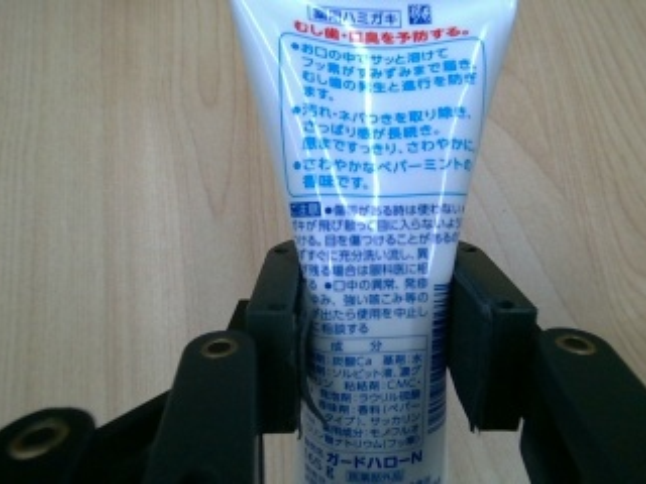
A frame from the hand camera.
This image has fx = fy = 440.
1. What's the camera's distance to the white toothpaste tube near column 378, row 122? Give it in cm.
Depth: 7.3 centimeters.
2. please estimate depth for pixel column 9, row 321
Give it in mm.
Approximately 155 millimeters.
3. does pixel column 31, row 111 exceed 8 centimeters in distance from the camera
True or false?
True
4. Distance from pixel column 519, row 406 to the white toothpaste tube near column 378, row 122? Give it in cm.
About 5.4 centimeters apart.
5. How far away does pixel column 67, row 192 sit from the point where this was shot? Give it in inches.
It's 6.7 inches away.
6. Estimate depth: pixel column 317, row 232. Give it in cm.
The depth is 7.7 centimeters.
